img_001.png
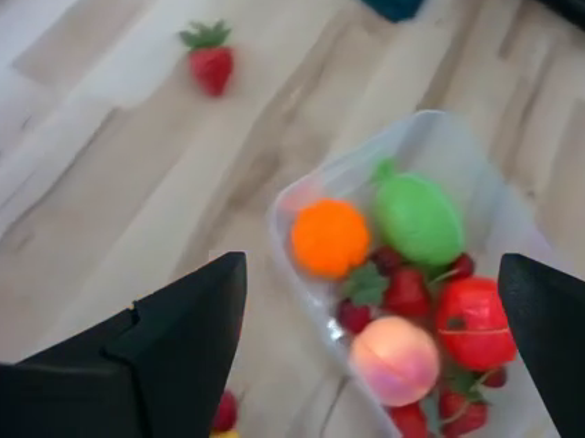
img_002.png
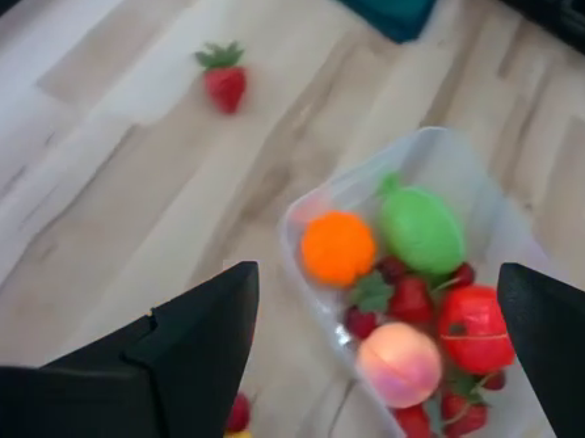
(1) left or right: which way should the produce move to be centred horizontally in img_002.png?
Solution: left
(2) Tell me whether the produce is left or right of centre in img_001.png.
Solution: right
